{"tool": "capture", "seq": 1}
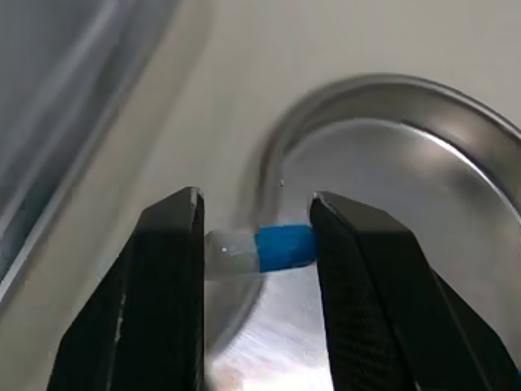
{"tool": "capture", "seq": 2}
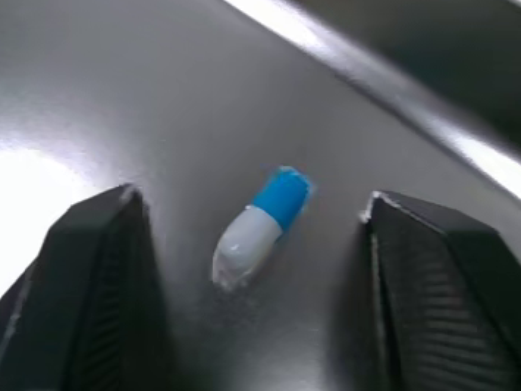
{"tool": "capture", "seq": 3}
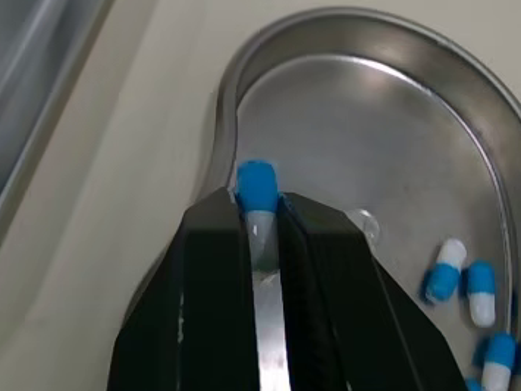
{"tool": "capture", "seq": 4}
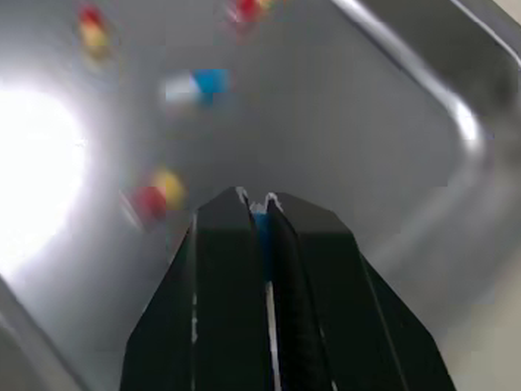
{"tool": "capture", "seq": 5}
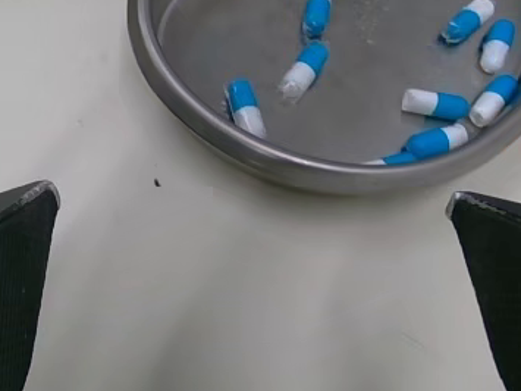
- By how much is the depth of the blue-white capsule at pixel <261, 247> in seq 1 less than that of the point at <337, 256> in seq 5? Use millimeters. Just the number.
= 57
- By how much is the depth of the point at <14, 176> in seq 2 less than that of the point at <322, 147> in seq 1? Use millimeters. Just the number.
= 95
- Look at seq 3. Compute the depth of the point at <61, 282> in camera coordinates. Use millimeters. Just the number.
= 169
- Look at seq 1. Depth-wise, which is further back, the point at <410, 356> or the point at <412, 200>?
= point at <412, 200>
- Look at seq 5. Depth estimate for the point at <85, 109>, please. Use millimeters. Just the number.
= 161
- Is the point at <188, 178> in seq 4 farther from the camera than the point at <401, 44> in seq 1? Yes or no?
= No.
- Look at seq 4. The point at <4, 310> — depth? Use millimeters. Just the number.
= 163
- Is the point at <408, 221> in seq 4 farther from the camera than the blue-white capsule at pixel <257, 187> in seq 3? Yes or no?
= Yes.
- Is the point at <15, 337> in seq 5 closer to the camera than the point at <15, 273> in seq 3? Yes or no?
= Yes.
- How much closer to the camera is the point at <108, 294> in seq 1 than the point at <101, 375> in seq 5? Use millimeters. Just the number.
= 66
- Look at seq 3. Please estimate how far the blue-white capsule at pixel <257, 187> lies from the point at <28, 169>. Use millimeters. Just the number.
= 110
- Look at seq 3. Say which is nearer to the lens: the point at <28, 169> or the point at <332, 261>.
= point at <332, 261>
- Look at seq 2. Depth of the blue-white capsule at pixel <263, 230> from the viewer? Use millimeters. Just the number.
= 97
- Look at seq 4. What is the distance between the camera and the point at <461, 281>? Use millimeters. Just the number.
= 169
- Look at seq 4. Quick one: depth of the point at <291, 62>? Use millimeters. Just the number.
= 213
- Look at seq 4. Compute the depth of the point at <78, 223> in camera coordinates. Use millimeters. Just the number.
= 177
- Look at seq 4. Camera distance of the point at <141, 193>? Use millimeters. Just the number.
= 184
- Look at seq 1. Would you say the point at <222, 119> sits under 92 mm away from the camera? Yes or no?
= No.
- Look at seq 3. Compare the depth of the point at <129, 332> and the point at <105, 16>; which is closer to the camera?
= point at <129, 332>
